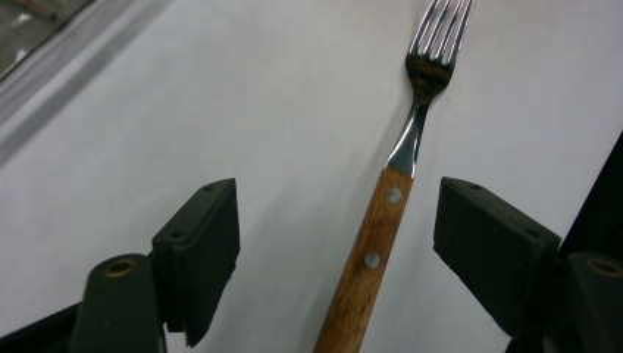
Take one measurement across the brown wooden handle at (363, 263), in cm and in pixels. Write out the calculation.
Real span ≈ 1.4 cm
Edges: (349, 258), (383, 271)
Span in the image = √((383 - 349)² + (271 - 258)²) = 36 px
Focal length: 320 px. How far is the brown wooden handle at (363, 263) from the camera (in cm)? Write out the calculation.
Distance from the camera = focal length × real span / span in the image = 320 × 1.4 / 36 = 12.4 cm
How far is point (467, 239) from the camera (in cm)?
8.5
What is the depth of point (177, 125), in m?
0.138
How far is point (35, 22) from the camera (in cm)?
12.9
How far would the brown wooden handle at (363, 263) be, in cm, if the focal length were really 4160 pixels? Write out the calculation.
Distance from the camera = focal length × real span / span in the image = 4160 × 1.4 / 36 = 161.8 cm
